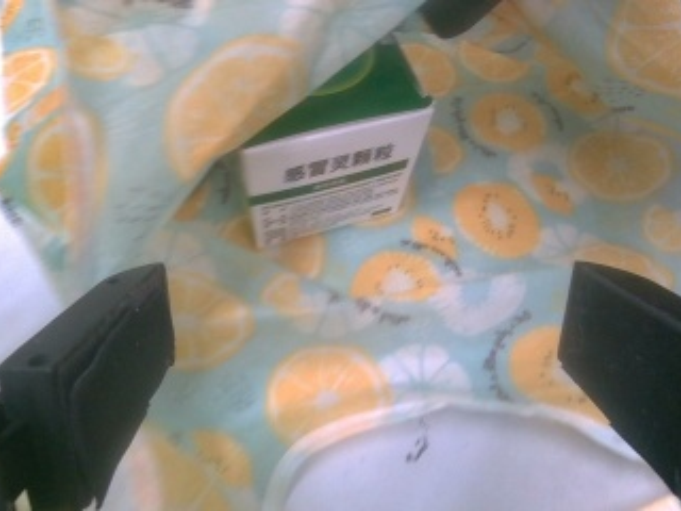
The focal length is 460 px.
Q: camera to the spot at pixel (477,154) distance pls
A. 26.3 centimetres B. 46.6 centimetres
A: A
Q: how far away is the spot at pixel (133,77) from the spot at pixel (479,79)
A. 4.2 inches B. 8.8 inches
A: B
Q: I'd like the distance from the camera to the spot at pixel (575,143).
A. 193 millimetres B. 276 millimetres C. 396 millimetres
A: B
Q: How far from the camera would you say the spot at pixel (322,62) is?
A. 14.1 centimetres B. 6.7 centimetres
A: A
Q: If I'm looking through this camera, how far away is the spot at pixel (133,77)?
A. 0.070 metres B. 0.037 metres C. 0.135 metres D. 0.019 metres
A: C
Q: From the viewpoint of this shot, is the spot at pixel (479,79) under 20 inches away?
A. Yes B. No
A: A
